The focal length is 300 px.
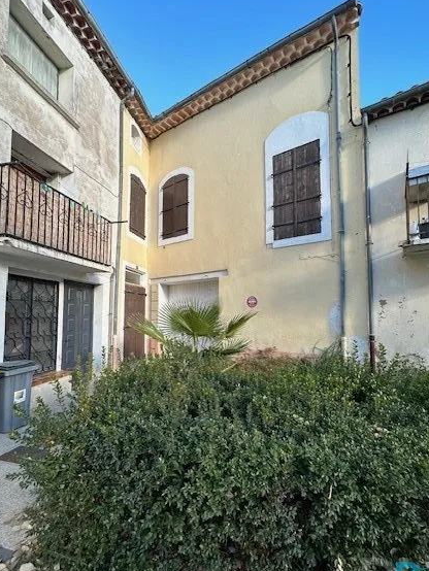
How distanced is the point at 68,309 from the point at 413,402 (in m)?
6.14

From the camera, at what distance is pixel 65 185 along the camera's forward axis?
631cm

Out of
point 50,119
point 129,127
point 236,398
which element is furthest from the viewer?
point 129,127

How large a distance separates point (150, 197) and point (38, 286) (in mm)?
4800

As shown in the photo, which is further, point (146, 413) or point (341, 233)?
point (341, 233)

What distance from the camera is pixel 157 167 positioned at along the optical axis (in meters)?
9.42

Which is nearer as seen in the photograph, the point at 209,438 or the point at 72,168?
the point at 209,438

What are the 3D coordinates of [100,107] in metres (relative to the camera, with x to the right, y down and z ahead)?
(-2.64, -4.11, 7.28)

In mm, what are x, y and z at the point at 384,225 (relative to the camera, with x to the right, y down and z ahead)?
(3163, -1113, 5683)

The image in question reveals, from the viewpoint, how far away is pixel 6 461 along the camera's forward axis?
3.23 metres

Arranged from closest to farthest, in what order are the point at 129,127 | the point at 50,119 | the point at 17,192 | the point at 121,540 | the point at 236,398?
the point at 121,540
the point at 236,398
the point at 17,192
the point at 50,119
the point at 129,127

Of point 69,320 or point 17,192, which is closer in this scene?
point 17,192

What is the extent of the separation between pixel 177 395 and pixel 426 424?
171 cm

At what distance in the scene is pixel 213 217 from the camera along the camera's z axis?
7.94m

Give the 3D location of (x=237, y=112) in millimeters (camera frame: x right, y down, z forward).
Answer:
(586, -4325, 7854)

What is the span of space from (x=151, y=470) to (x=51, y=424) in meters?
0.78

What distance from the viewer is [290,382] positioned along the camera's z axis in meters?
2.55

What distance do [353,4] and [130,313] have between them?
8.03 meters

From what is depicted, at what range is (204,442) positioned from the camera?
1.62 metres

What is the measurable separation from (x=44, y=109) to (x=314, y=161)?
5324mm

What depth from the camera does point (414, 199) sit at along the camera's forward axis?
5.47 metres

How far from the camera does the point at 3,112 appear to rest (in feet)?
16.0

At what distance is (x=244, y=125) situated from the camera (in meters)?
7.69
